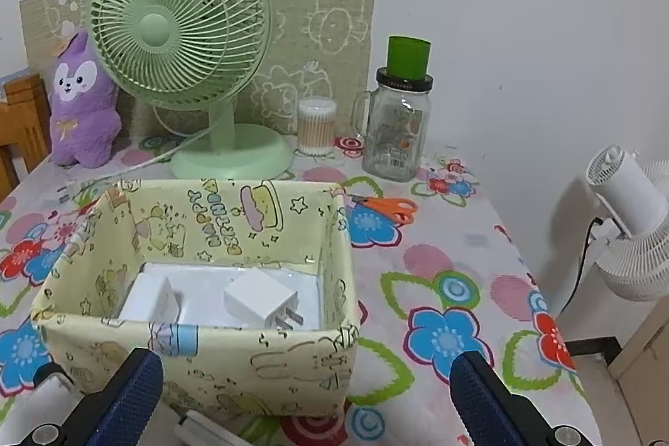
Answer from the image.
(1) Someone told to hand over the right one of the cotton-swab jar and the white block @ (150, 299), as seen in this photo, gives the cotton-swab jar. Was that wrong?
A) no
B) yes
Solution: A
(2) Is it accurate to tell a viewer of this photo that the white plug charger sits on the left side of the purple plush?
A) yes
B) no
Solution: B
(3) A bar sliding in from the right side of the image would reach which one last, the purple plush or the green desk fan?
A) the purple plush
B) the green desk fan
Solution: A
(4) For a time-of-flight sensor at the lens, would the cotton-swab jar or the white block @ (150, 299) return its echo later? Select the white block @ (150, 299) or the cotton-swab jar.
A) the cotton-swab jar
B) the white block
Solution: A
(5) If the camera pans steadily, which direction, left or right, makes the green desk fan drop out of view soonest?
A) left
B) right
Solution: B
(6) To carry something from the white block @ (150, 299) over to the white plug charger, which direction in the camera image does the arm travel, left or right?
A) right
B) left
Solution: A
